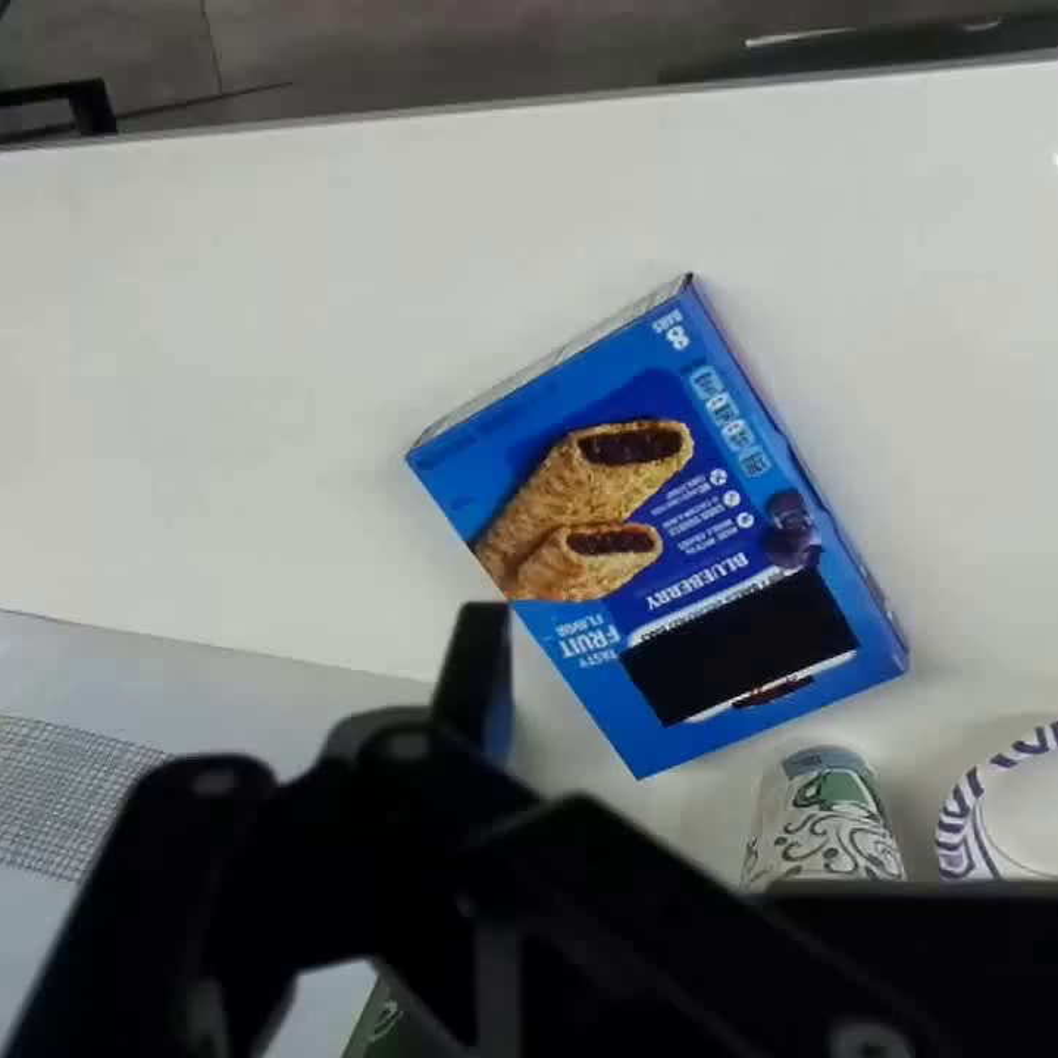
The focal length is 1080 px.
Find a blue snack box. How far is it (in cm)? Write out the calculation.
Location: (659, 515)
Edges: (542, 359), (766, 729)
Span in the image = √((766 − 542)² + (729 − 359)²) = 433 px
Actual span ≈ 20.1 cm
Depth = focal length × actual span / span in the image = 1080 × 20.1 / 433 = 50.1 cm
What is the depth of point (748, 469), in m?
0.448
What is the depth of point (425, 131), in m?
0.450
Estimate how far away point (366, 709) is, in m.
0.565
